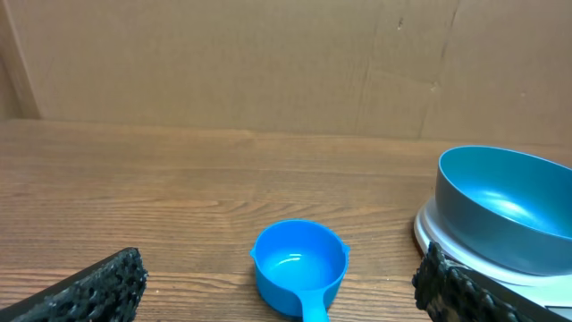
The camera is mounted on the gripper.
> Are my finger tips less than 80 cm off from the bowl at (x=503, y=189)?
yes
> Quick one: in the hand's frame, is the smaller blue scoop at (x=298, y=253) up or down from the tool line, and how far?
It's 15.5 cm down.
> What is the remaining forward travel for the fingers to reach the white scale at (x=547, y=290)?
Roughly 12.5 cm.
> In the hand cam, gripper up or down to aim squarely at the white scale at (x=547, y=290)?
Down, in its own frame.
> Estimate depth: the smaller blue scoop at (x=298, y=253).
The depth is 31.4 cm.
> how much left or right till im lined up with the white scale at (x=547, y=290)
For the white scale at (x=547, y=290): 25.2 cm right.
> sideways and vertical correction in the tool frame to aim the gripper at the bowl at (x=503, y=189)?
Move 27.6 cm right and 12.0 cm down.
